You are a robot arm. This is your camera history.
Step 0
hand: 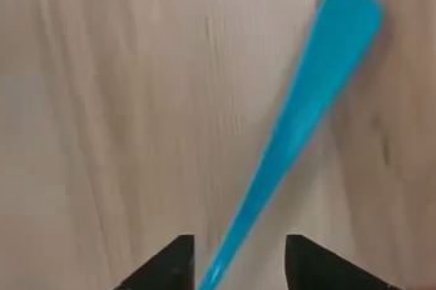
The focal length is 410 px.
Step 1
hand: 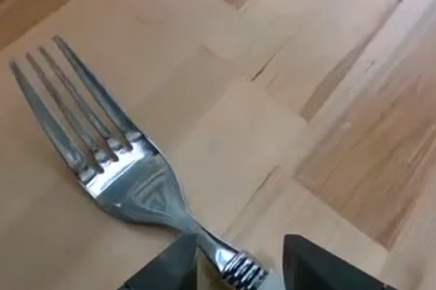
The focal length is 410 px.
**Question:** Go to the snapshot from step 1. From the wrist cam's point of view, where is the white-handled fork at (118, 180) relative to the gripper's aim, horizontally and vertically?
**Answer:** 35 millimeters left / 17 millimeters up

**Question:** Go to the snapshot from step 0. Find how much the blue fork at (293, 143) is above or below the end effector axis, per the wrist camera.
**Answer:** 23 millimeters up

